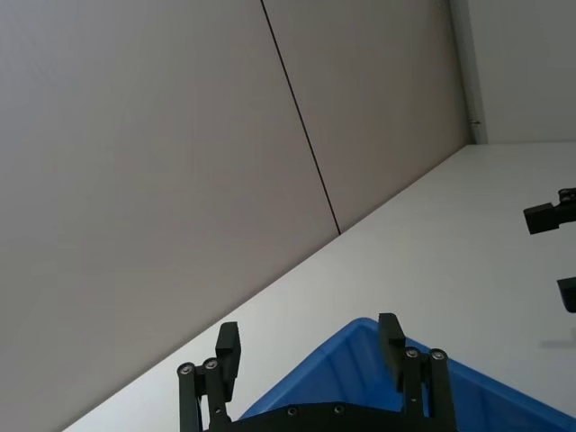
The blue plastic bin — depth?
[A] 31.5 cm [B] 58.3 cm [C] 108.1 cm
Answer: [A] 31.5 cm
